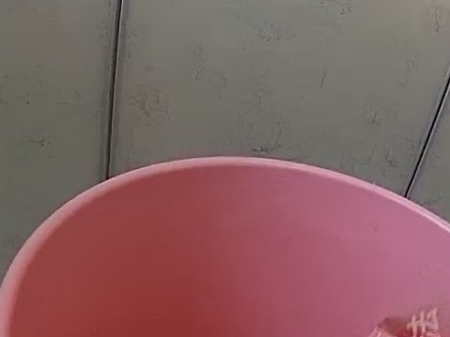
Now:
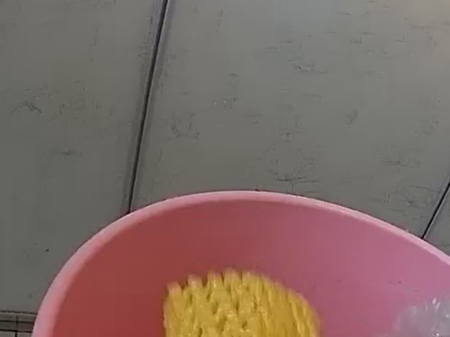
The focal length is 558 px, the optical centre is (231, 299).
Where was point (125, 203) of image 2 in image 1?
hidden
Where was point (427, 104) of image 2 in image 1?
[397, 61]
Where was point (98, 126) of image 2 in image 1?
[67, 114]
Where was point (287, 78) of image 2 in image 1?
[252, 47]
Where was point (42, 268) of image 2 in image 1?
hidden
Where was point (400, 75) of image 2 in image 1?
[366, 34]
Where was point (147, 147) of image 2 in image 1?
[118, 129]
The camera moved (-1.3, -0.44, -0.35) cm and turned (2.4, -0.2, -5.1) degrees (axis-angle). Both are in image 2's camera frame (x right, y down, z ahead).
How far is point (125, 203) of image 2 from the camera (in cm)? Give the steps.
Same point in image 1: hidden, so can't triangulate
Depth ≈ 63.1 cm
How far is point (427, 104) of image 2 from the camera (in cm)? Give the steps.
Same point in image 1: (397, 61)
Lens distortion: too large to triangulate
Depth ≈ 59.3 cm
